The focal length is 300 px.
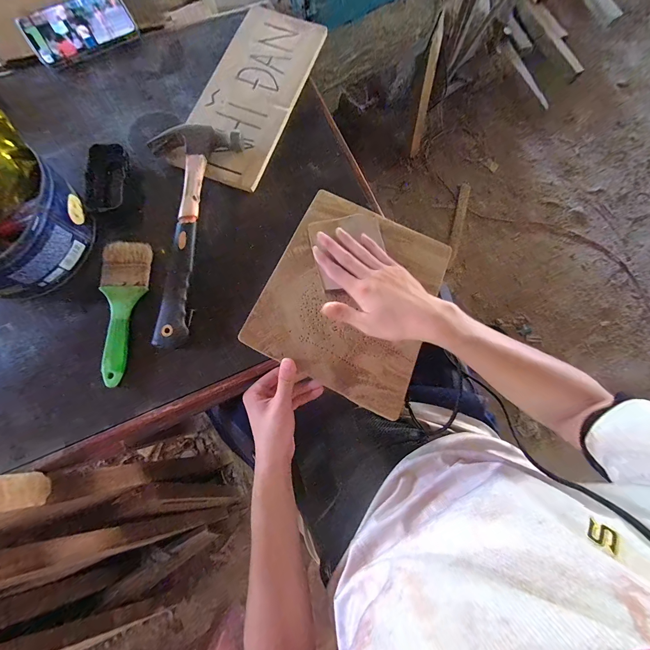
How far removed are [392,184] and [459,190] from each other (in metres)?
0.291

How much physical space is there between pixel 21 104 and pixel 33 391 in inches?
17.46

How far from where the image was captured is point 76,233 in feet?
1.312

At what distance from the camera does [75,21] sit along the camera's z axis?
48.1cm

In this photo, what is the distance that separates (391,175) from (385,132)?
6.44 inches

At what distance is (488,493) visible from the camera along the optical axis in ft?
1.038

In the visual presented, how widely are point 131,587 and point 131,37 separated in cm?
120.2

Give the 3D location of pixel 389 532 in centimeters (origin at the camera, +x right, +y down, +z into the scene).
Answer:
(7.7, 24.6, 35.5)

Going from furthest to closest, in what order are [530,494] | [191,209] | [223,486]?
[223,486]
[191,209]
[530,494]

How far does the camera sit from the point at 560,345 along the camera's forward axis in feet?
3.847

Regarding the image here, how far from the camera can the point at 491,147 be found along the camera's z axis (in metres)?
1.340

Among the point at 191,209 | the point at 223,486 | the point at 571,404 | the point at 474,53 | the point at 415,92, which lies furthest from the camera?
the point at 474,53

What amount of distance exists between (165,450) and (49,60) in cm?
99.1

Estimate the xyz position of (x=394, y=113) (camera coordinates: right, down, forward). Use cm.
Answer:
(27.6, -84.2, 119.2)

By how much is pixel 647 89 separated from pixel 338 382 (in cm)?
233.4

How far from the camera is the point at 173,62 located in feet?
1.647

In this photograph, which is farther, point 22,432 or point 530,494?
point 22,432

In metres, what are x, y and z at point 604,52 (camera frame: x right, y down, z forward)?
(1.417, -1.381, 1.514)

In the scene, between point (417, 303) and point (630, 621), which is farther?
point (417, 303)

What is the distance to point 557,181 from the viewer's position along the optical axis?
1.358m

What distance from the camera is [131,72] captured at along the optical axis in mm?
496

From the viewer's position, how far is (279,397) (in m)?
0.376

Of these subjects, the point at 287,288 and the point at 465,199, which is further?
the point at 465,199
